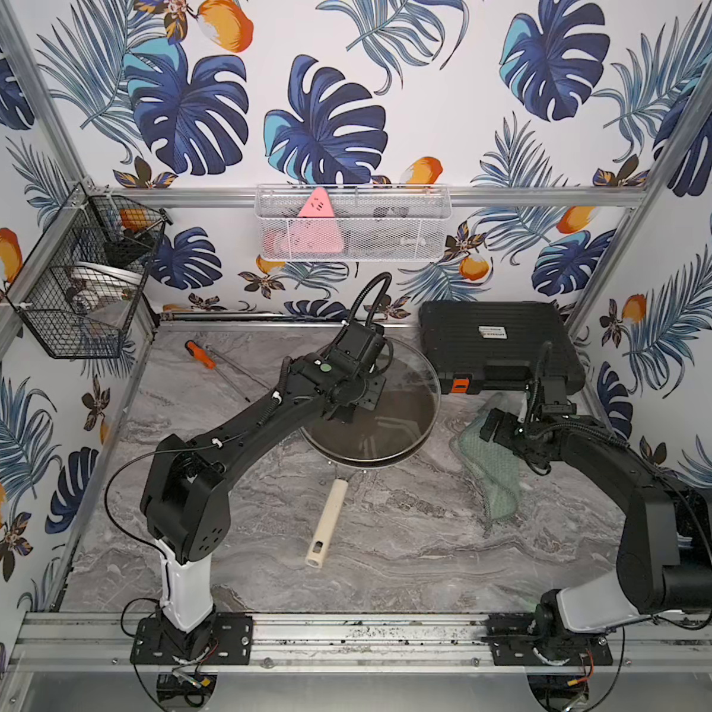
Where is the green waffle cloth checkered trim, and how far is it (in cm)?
(495, 469), 94.4 cm
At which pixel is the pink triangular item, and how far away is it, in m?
(315, 230), 0.934 m
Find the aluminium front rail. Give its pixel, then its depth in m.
(46, 639), 0.775 m
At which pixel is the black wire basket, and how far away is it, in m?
(78, 293), 0.852 m
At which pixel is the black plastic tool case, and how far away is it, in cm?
(479, 345), 111.3 cm
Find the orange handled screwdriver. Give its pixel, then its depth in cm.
(191, 347), 116.1 cm
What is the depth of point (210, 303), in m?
1.273
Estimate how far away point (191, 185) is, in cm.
94.2
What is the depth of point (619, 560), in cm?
50.0
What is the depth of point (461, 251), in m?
1.088
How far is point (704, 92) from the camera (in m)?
0.789
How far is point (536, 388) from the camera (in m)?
0.746
